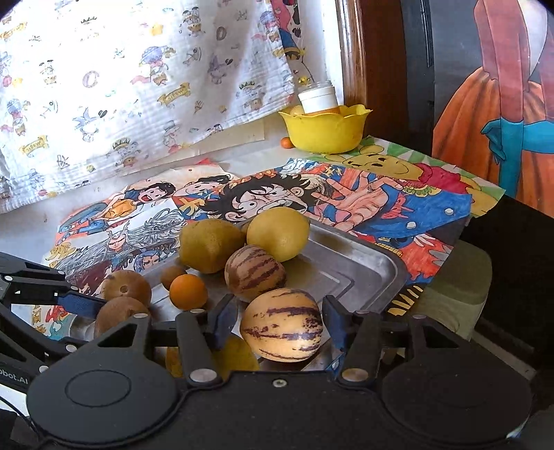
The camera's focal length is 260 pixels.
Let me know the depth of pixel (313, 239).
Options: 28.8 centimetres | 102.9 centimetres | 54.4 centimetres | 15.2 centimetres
28.8 centimetres
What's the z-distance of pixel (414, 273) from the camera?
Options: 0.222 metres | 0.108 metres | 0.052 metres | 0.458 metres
0.222 metres
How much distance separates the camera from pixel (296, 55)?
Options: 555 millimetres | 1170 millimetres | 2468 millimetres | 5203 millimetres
555 millimetres
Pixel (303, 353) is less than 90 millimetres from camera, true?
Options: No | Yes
No
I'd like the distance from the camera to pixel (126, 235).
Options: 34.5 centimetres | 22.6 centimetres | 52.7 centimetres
34.5 centimetres
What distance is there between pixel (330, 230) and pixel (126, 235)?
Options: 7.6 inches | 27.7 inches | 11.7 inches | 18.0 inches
11.7 inches
